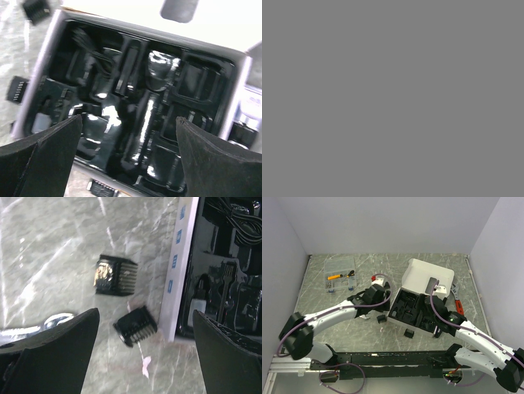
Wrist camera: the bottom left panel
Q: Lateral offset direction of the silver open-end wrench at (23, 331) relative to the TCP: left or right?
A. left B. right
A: A.
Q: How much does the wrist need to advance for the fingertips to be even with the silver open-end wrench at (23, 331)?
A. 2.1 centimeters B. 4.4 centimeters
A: A.
